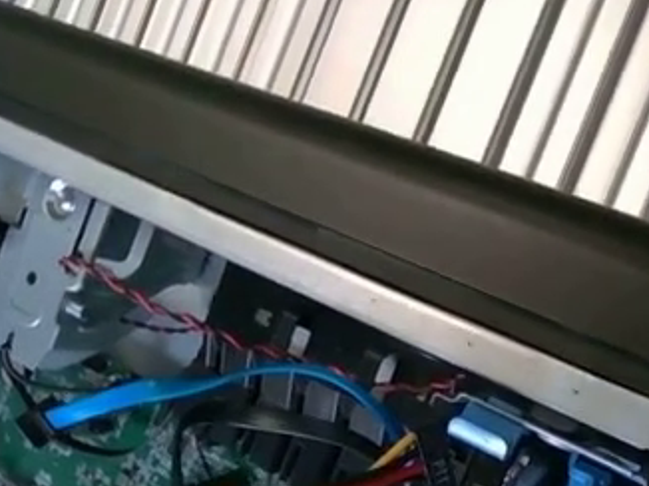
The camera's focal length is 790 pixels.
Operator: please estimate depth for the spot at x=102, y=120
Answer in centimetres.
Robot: 25.8 centimetres
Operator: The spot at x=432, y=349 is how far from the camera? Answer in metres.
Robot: 0.191 metres
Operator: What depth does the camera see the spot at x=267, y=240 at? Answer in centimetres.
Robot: 22.1 centimetres
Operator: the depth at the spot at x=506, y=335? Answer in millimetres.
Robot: 183 millimetres
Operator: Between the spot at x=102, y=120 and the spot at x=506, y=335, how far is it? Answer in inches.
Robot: 5.8 inches
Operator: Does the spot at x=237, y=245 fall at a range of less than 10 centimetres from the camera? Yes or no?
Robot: No
